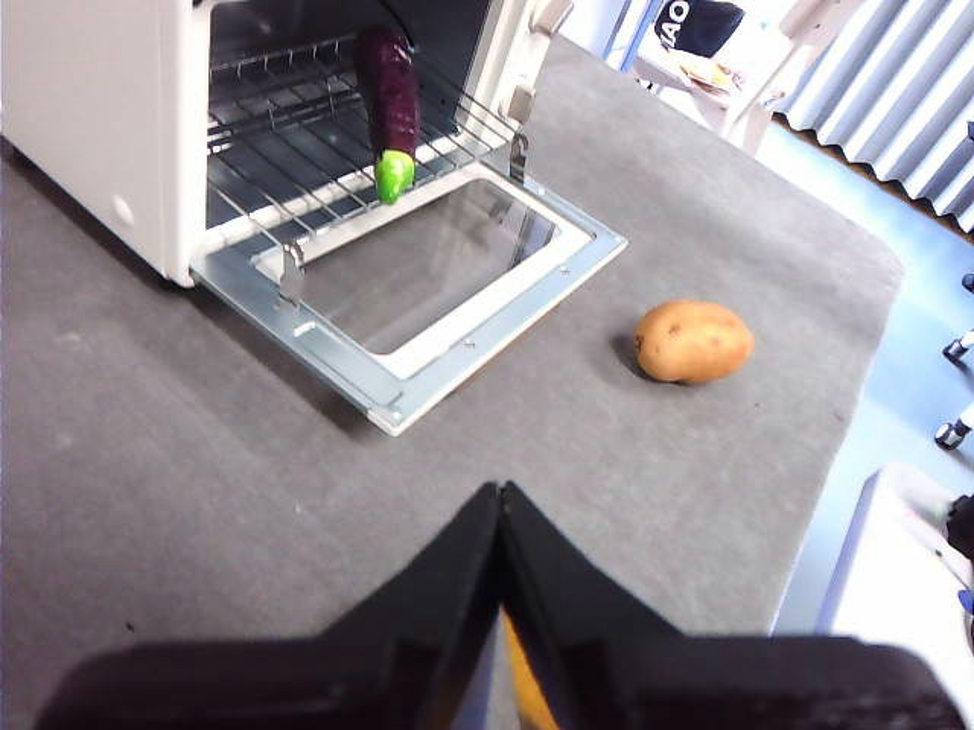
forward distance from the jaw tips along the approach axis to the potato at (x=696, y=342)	36.9 centimetres
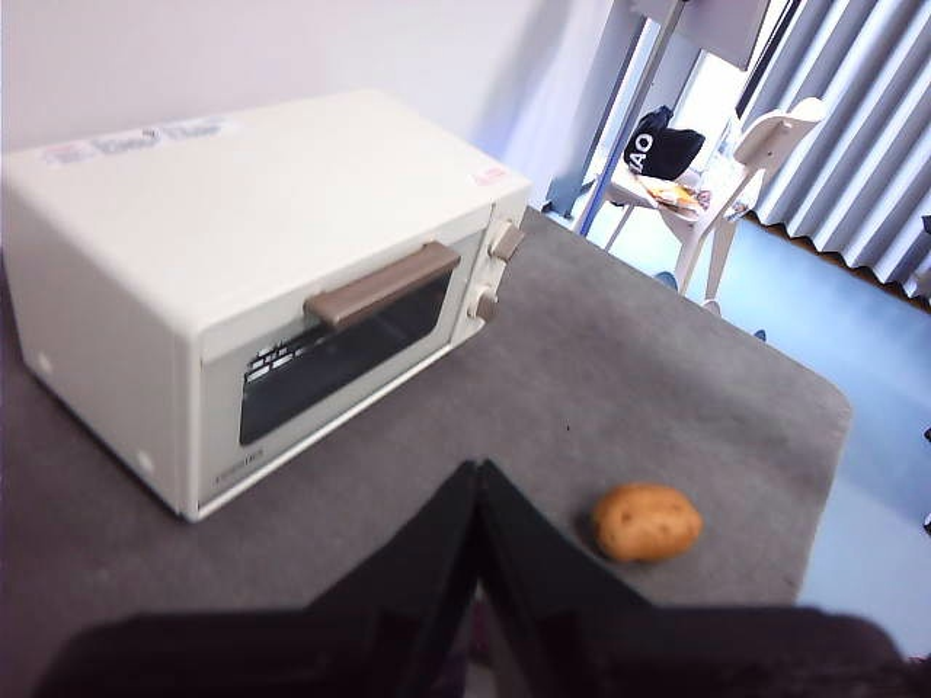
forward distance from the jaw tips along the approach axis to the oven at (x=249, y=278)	27.8 centimetres
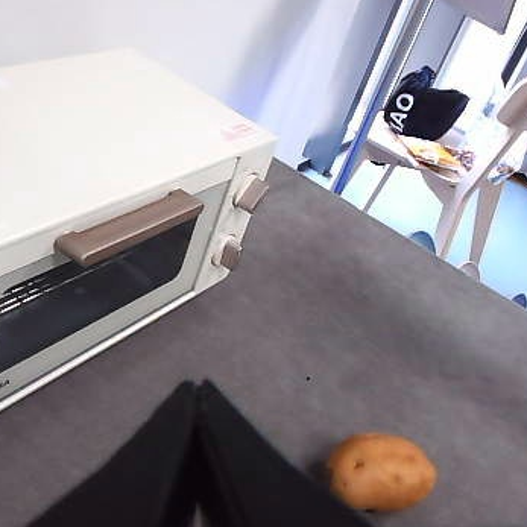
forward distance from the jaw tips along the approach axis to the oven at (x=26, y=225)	31.9 centimetres
